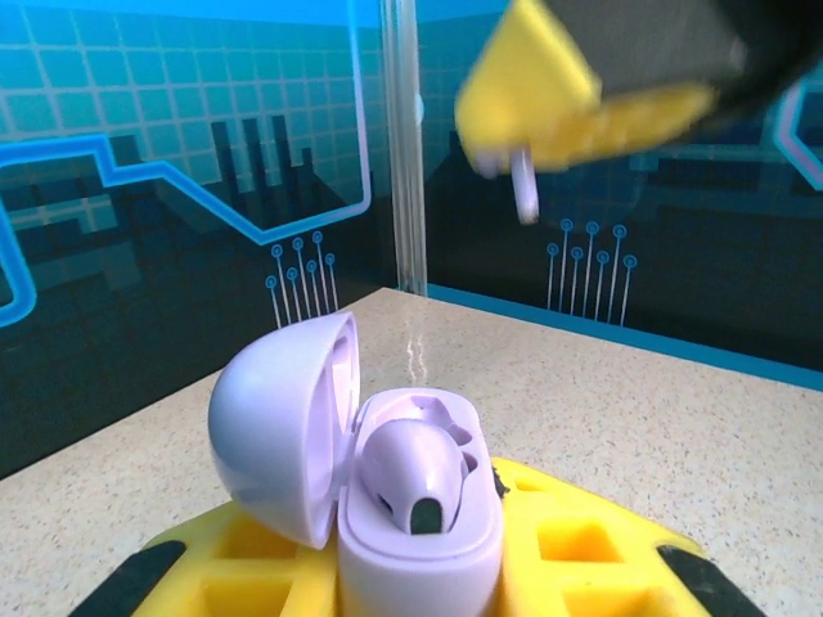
Tell me how wide the lavender earbud is. Use inches. Digits only. 0.5
Report the depth value at the lavender charging case. Use inches. Digits only. 2.0
